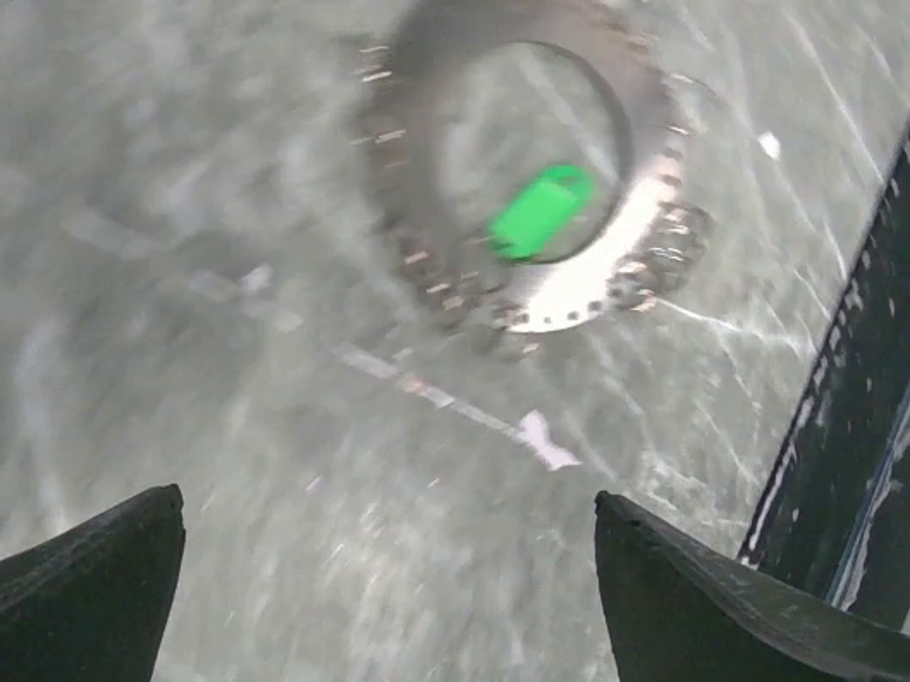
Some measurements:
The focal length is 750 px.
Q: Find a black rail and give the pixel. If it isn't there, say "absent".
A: (895, 345)
